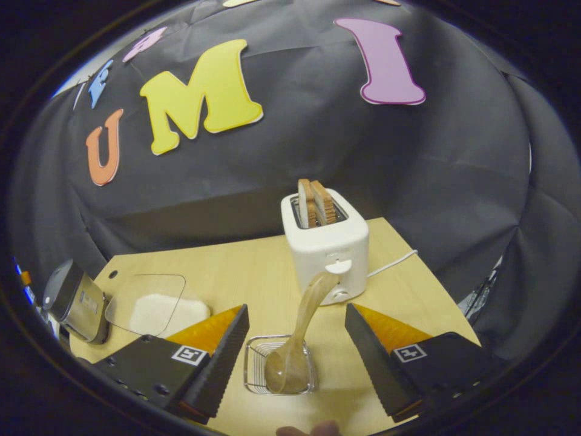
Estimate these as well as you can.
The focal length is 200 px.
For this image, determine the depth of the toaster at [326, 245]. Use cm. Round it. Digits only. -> 25
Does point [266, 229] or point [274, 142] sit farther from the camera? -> point [266, 229]
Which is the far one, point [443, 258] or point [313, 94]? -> point [443, 258]
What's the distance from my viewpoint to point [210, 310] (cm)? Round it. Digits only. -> 34
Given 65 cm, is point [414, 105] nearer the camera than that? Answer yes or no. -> yes
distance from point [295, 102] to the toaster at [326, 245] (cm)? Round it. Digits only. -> 33
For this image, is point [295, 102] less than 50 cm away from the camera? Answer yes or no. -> yes
